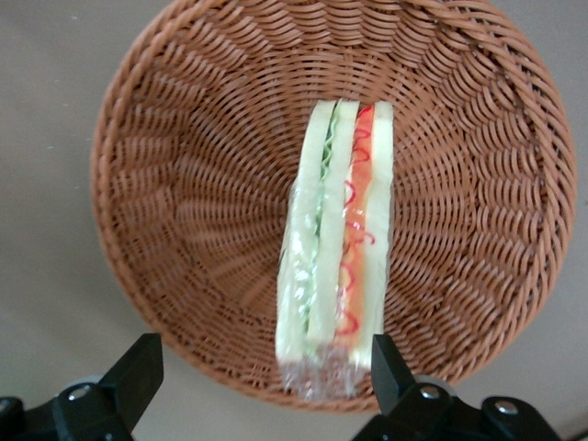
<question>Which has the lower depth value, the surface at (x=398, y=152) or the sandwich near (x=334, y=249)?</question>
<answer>the sandwich near (x=334, y=249)</answer>
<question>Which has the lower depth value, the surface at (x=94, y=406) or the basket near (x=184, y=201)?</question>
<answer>the surface at (x=94, y=406)</answer>
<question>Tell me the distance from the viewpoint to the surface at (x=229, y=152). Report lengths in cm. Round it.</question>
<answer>25 cm</answer>
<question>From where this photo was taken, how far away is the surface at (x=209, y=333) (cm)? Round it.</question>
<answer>28 cm</answer>
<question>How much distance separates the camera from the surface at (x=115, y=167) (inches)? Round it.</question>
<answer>9 in</answer>
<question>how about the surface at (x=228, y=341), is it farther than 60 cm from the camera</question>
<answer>no</answer>
